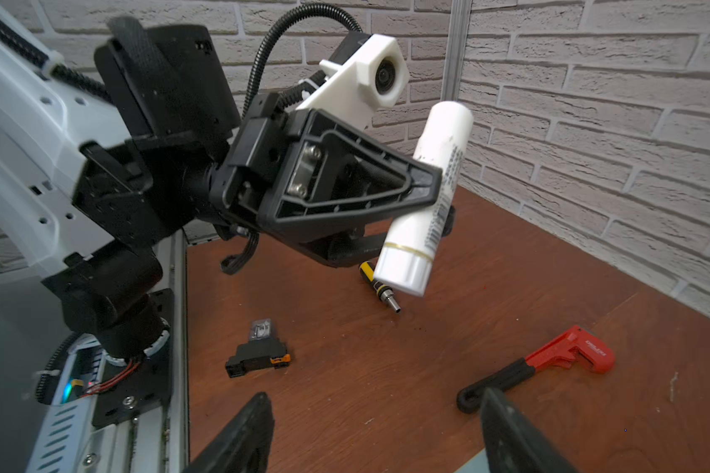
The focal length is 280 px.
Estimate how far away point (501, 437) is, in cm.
8.1
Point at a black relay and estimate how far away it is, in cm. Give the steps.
Position in the image: (257, 363)
Edges: (250, 328), (259, 369)
Span in pixels = sqrt((259 - 250)^2 + (369 - 328)^2) = 42 px
Actual span: about 5.6 cm
Distance = focal length * actual span / span in pixels = 280 * 5.6 / 42 = 37.3 cm
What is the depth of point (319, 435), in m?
0.30
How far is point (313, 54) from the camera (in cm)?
59.7
